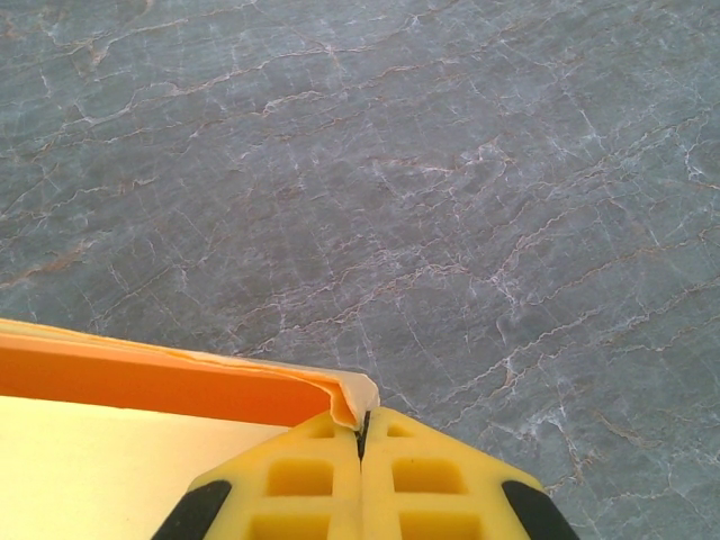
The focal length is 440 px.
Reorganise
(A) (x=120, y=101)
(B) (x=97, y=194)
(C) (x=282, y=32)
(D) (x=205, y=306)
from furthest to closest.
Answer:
(C) (x=282, y=32)
(A) (x=120, y=101)
(B) (x=97, y=194)
(D) (x=205, y=306)

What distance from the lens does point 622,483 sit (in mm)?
194

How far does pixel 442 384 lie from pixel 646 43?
28.0cm

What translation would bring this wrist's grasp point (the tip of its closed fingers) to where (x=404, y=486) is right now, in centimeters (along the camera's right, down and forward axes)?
(0.6, 0.1, -2.2)

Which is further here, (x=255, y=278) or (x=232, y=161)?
(x=232, y=161)

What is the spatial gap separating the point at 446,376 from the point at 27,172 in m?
0.282

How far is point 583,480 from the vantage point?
195 millimetres

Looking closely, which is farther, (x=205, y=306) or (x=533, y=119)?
(x=533, y=119)

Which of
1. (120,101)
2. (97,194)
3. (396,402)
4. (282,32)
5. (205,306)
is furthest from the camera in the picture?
(282,32)

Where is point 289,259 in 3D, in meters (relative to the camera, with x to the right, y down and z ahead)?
(-0.041, -0.004, 0.244)

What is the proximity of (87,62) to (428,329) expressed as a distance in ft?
0.998

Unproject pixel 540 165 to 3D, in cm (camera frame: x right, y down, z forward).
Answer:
(10.6, -6.1, 26.4)

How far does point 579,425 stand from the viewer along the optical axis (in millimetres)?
204

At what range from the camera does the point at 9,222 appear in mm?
259

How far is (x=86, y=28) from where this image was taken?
1.071 ft

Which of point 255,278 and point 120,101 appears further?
point 120,101

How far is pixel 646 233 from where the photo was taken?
0.244 metres

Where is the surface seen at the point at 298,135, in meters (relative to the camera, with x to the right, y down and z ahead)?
(-0.042, -0.083, 0.279)

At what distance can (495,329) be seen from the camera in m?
0.224

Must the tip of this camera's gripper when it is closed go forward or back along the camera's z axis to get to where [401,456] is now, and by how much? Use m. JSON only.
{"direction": "back", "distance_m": 0.023}

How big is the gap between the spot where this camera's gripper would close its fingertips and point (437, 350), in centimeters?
13.2

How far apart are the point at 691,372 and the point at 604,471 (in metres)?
0.067

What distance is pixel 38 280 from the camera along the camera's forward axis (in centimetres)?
24.2

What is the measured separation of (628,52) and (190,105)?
0.988 ft

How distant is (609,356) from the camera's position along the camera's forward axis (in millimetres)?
217

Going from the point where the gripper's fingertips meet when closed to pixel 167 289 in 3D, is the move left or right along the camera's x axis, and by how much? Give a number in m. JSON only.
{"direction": "left", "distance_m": 0.108}

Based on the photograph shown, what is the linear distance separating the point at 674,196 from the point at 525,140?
9.0 centimetres
